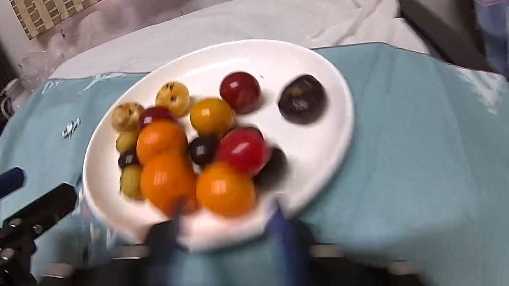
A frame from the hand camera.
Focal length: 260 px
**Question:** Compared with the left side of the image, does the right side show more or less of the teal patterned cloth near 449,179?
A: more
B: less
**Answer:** A

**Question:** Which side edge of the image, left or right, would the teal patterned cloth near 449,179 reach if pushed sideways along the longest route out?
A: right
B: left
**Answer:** B

